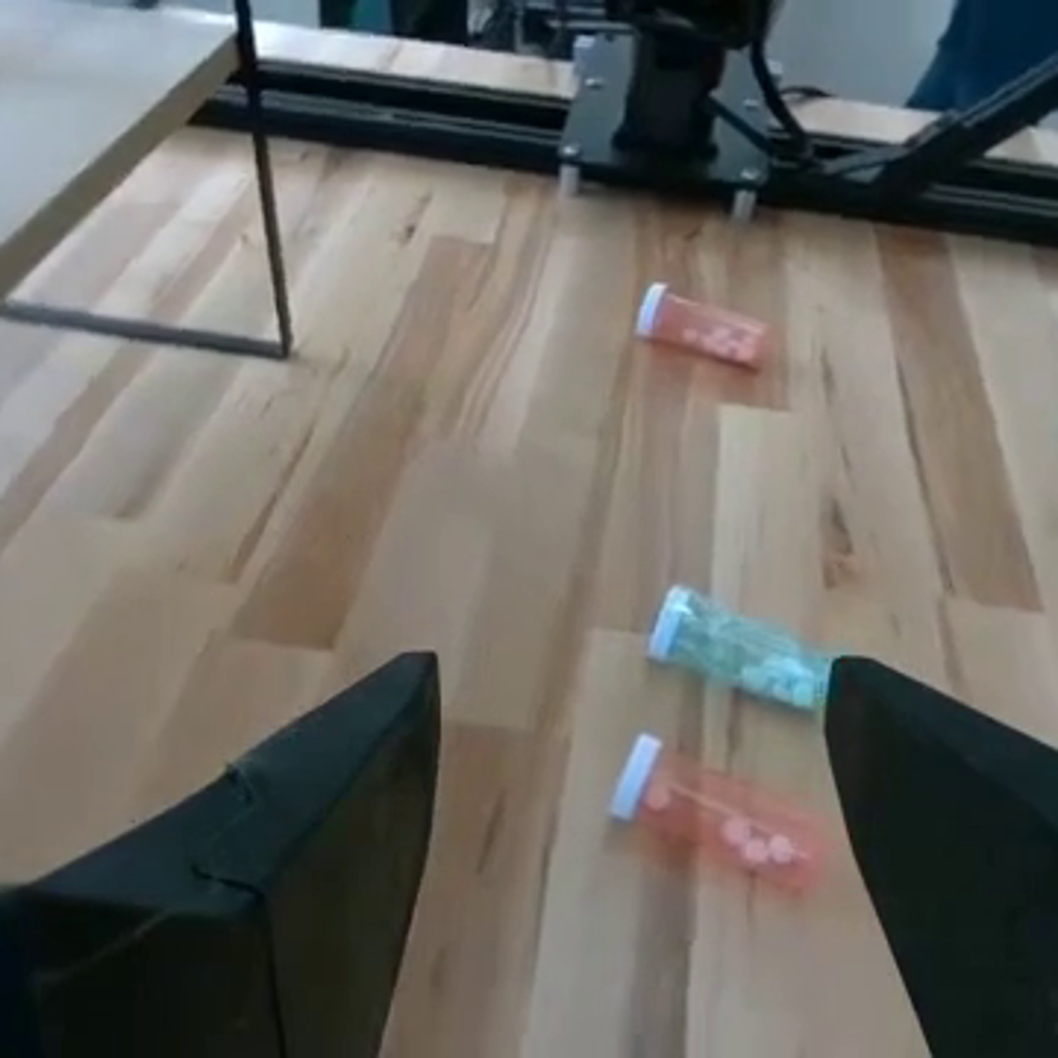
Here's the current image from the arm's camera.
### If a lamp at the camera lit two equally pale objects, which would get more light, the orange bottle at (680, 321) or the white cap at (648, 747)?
the white cap

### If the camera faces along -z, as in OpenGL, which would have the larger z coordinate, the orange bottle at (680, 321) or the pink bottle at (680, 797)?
the pink bottle

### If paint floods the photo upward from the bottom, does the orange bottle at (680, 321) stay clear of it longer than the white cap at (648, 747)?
yes

